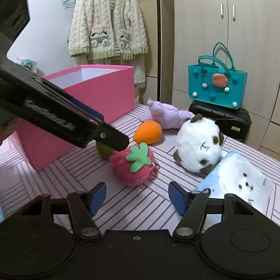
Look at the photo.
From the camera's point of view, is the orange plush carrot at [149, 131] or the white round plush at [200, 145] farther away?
The orange plush carrot, I'd say.
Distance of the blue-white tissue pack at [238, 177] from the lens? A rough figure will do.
The blue-white tissue pack at [238, 177] sits about 18 centimetres away.
